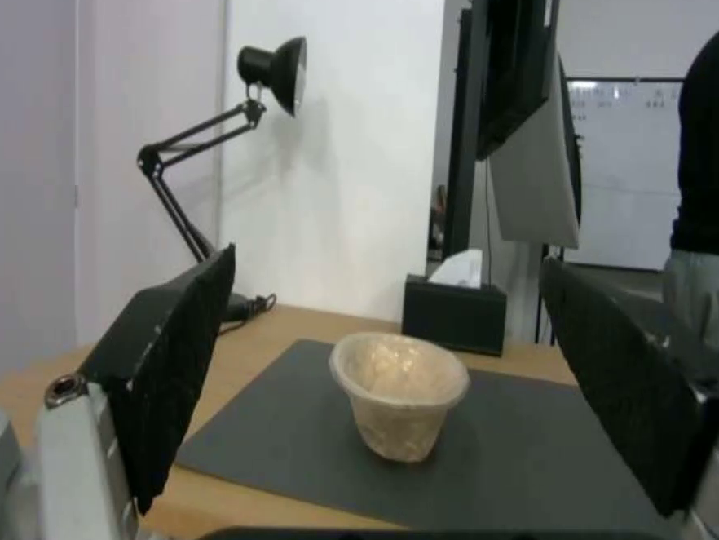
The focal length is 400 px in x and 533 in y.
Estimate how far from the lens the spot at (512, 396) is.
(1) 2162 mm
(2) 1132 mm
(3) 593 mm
3
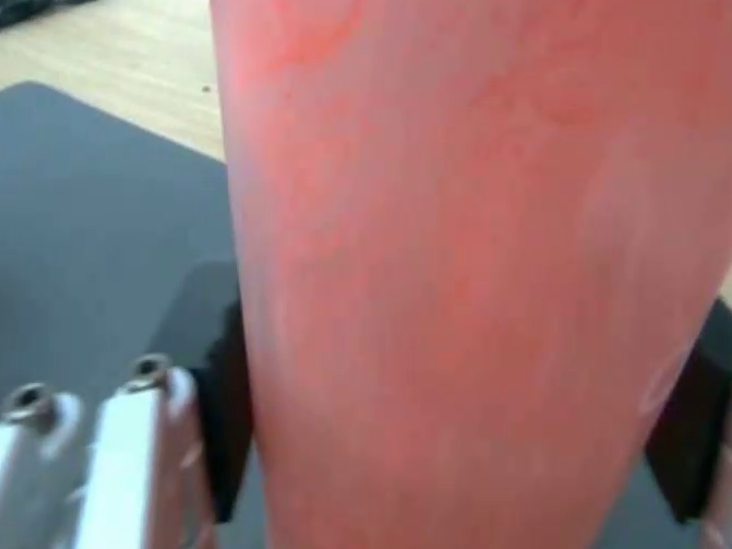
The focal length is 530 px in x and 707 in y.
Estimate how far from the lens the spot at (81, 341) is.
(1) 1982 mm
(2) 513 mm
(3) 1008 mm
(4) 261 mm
4
